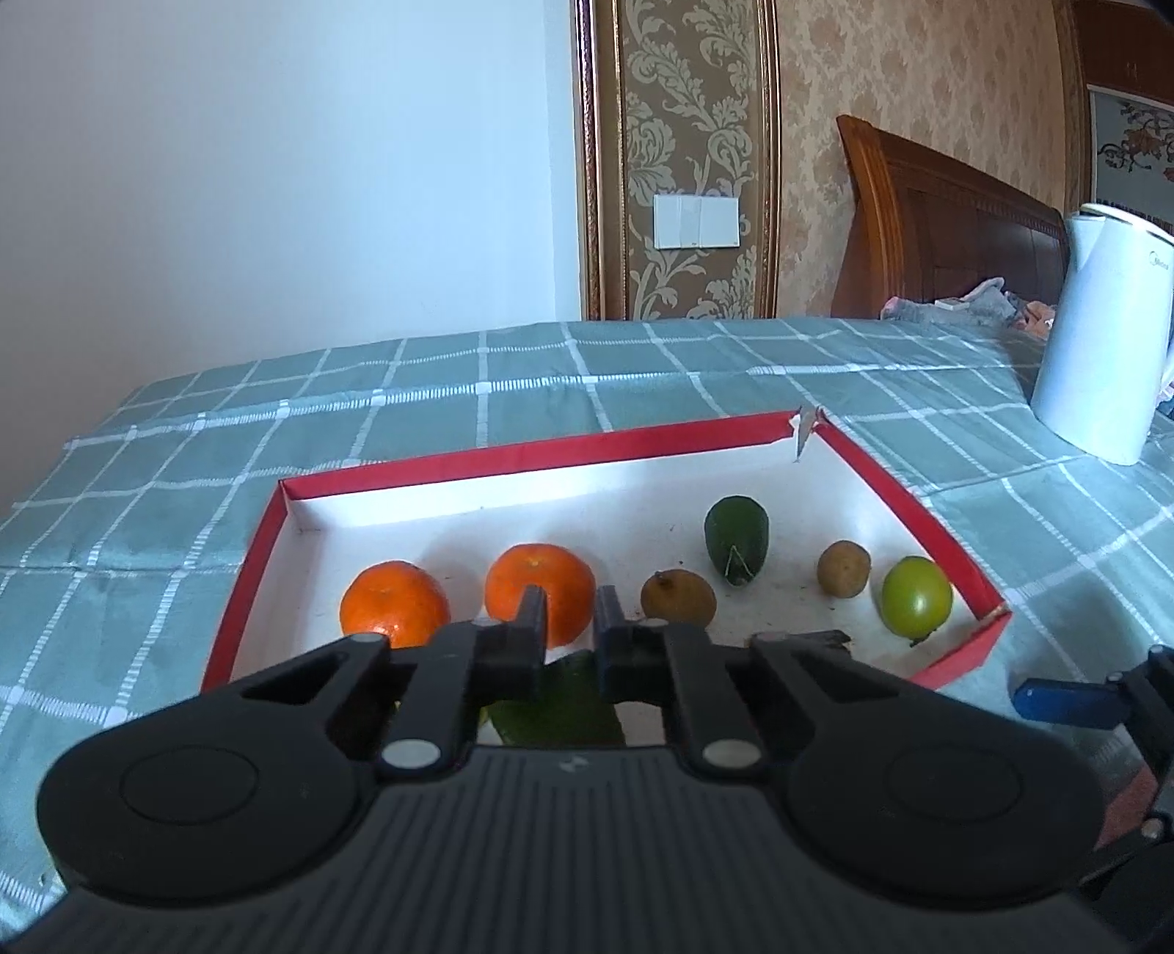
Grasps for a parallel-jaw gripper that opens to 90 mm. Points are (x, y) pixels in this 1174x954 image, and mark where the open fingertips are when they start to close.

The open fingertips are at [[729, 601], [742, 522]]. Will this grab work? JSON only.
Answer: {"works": true}

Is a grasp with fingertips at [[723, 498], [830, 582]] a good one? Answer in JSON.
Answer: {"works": false, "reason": "slips"}

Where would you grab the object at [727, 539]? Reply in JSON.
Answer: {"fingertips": [[679, 547], [786, 567]]}

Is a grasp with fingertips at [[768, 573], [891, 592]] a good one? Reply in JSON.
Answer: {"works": false, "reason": "blocked"}

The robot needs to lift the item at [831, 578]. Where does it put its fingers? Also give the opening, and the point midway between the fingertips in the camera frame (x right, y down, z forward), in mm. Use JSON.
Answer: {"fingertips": [[803, 615], [875, 564]], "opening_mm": 57, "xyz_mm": [124, 57, 224]}

